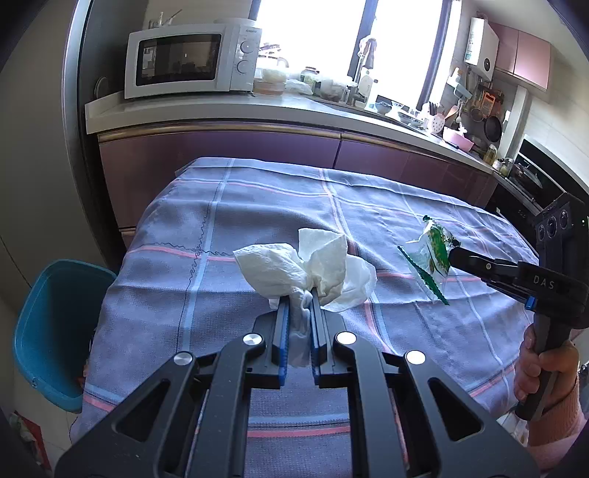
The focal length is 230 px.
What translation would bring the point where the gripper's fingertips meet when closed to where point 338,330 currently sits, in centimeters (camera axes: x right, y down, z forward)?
(1.7, 0.3, -4.4)

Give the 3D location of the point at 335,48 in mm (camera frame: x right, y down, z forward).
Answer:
(215, -1073, 925)

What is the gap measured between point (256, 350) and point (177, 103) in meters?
0.60

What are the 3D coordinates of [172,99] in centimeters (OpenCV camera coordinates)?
(-35.3, -39.1, 47.7)

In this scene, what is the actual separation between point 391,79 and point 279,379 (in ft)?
5.58

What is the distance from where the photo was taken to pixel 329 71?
0.95 m

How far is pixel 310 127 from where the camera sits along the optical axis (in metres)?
0.59

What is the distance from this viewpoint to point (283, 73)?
68.8 cm

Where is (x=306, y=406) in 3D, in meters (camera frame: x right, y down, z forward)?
(0.006, 0.119, 0.128)

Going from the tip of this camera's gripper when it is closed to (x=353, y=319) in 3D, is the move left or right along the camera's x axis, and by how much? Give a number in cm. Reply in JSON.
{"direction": "right", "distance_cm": 5.1}

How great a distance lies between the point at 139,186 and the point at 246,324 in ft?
1.88

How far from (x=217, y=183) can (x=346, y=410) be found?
1.033ft

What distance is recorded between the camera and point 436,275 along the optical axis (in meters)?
0.17

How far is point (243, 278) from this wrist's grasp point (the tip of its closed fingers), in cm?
8.2

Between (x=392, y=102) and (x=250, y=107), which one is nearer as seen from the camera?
(x=250, y=107)

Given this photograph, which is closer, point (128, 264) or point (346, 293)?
point (346, 293)

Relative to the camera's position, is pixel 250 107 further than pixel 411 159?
No

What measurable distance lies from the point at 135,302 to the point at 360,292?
0.593ft

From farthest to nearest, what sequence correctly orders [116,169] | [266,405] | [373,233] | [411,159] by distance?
[411,159] > [116,169] > [373,233] > [266,405]

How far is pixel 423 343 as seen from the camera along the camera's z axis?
0.595ft

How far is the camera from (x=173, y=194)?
0.27m

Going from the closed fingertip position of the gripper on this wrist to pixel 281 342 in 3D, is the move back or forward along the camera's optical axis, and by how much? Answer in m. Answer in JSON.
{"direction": "back", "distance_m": 0.052}

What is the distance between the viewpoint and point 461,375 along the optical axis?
15.3cm

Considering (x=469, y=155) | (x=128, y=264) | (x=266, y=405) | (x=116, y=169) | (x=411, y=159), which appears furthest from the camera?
(x=469, y=155)

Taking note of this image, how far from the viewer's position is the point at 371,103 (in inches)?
42.94

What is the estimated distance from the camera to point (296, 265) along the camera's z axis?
11.9 centimetres

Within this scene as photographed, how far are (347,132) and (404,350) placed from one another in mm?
639
